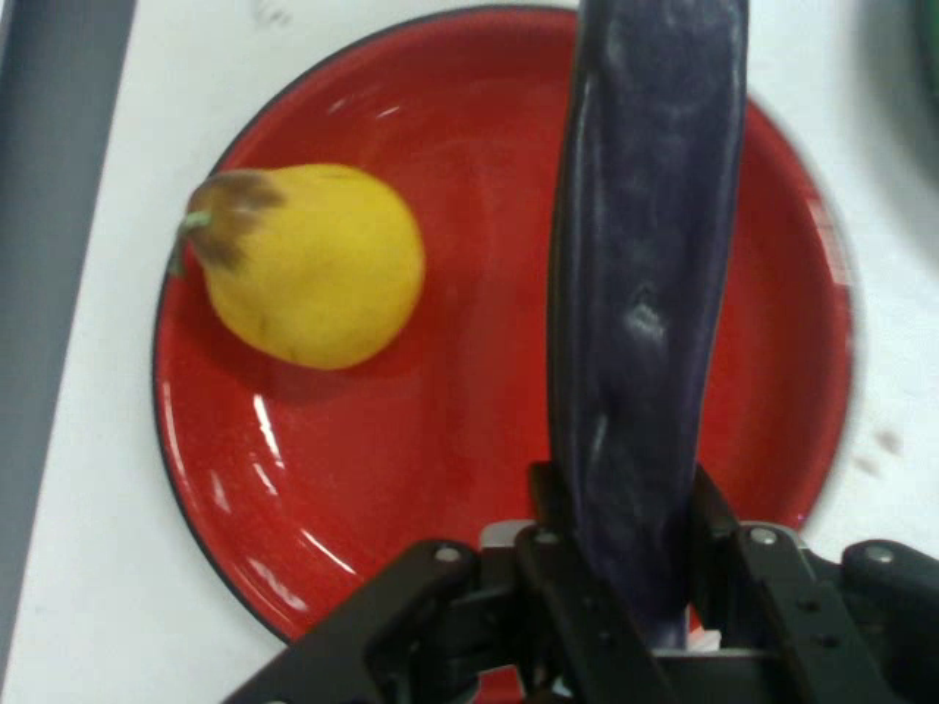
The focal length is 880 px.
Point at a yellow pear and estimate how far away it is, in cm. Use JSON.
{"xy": [308, 264], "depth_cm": 27.8}
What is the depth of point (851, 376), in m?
0.294
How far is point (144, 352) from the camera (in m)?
0.361
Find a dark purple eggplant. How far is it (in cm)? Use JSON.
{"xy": [647, 279], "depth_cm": 15.6}
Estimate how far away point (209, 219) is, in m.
0.271
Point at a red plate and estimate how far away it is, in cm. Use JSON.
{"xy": [457, 442], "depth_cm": 33.5}
